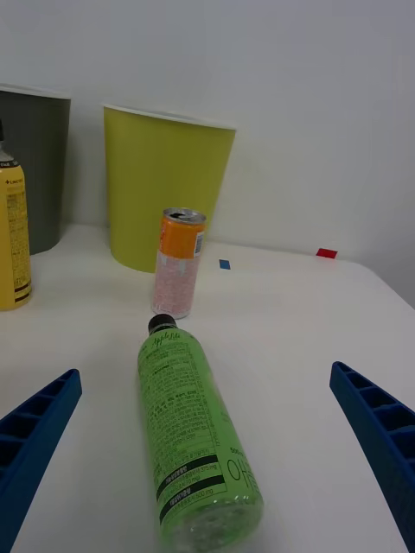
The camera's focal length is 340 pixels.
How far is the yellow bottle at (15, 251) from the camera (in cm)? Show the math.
True span ≈ 16.7 cm
Opposite edges: (15, 161), (15, 308)
Apparent span = 308 - 161 = 147 px
Depth = focal length × true span / apparent span = 340 × 16.7 / 147 = 38.6 cm
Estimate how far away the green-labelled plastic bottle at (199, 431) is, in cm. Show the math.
True span ≈ 6.4 cm
Opposite edges: (146, 441), (233, 426)
Apparent span = √((233 - 146)² + (441 - 426)²) = 88 px
Depth = focal length × true span / apparent span = 340 × 6.4 / 88 = 24.7 cm
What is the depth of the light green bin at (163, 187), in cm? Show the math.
True span ≈ 23.2 cm
Opposite edges: (146, 271), (170, 116)
Apparent span = √((170 - 146)² + (271 - 116)²) = 157 px
Depth = focal length × true span / apparent span = 340 × 23.2 / 157 = 50.2 cm
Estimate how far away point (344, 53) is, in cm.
55.4
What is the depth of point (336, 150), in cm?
63.2
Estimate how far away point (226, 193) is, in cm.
66.3
